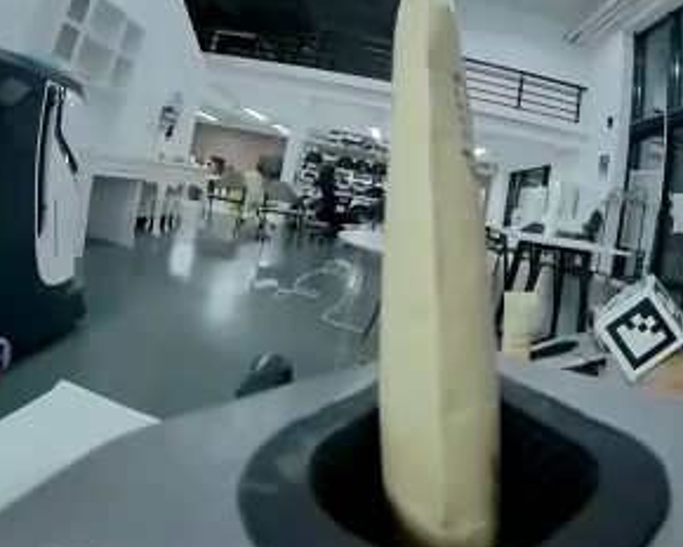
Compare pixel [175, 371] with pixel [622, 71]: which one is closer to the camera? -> Pixel [175, 371], by the look of it.
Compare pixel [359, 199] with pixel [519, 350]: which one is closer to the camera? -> Pixel [519, 350], by the look of it.
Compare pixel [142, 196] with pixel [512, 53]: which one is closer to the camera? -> Pixel [142, 196], by the look of it.
